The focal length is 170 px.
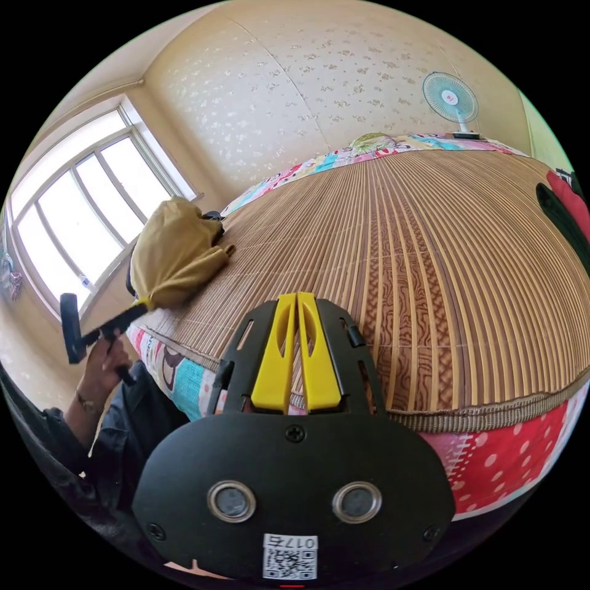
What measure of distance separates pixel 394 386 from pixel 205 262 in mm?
412

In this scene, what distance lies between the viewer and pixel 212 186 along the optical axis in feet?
5.859

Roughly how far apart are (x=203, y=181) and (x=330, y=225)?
2274mm

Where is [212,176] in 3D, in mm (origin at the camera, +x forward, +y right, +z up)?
(1717, -1025, 1570)

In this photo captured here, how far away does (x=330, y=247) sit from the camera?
250 millimetres

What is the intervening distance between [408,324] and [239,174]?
224.9 cm

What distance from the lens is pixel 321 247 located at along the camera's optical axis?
0.864 ft

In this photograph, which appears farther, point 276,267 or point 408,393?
point 276,267

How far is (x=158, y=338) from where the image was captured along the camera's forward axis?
0.326m

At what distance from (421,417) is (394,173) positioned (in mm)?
556

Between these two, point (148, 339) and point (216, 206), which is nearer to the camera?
point (148, 339)

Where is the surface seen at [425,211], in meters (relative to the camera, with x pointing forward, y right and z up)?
(0.204, 0.210, 0.141)

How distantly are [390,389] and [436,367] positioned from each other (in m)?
0.038

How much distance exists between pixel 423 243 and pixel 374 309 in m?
0.117

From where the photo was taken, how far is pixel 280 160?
143.1 cm

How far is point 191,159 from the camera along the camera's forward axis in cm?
149.2

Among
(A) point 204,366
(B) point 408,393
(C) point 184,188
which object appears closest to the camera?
(B) point 408,393

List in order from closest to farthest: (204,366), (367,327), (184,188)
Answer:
(367,327) < (204,366) < (184,188)

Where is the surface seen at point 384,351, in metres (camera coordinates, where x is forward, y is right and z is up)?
(0.122, 0.072, -0.041)

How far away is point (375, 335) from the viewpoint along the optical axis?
13.5 cm

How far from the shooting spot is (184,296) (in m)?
0.361

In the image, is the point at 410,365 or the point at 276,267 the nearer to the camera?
the point at 410,365

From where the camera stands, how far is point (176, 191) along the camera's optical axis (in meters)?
1.565
